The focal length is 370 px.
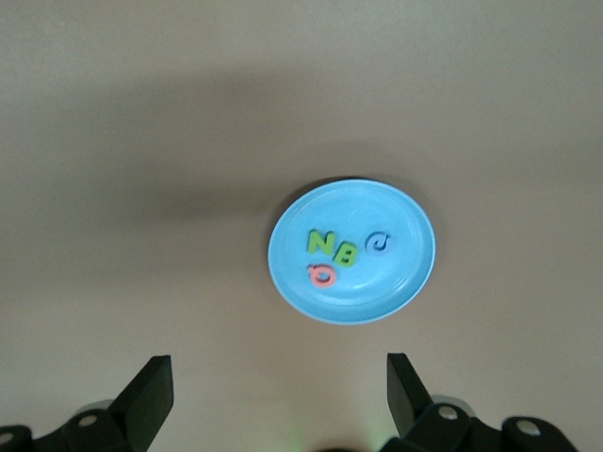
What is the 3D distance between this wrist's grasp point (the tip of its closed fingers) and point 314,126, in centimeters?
28.6

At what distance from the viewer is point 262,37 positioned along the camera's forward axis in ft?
1.172

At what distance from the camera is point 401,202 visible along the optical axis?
0.419m

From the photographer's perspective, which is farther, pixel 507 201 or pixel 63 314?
pixel 63 314

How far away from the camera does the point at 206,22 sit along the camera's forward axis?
35.2 cm

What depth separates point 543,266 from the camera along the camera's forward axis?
1.526 feet

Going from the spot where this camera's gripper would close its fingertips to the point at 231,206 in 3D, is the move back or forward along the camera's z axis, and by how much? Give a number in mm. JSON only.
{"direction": "forward", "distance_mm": 272}

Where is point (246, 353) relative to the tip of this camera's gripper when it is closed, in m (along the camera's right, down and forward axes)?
(-0.074, 0.127, 0.374)

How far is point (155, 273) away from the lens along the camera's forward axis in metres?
0.479

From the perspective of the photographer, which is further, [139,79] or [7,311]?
[7,311]

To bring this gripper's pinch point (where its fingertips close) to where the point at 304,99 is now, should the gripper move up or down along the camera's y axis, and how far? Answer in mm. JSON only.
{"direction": "up", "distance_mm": 194}

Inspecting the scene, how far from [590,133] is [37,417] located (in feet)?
2.939

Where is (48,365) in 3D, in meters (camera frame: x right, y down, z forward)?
(-0.393, 0.214, 0.557)

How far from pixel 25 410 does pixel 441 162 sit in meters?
0.748

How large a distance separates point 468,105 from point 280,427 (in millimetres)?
561

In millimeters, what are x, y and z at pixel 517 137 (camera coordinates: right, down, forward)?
(234, -98, 395)

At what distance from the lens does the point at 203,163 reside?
0.413m

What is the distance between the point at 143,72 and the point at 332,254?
0.950ft

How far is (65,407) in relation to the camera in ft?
1.960

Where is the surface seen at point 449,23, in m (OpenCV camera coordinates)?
(0.141, -0.198, 0.349)

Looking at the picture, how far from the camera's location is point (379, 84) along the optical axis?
37.4 centimetres

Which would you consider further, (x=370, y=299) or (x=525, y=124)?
(x=370, y=299)

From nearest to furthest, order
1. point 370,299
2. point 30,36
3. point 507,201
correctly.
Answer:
point 30,36 < point 507,201 < point 370,299

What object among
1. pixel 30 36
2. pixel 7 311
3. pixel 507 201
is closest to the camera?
pixel 30 36

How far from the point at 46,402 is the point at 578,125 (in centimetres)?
84.5

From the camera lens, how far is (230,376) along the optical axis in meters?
0.559

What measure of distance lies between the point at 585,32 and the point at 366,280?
0.343m
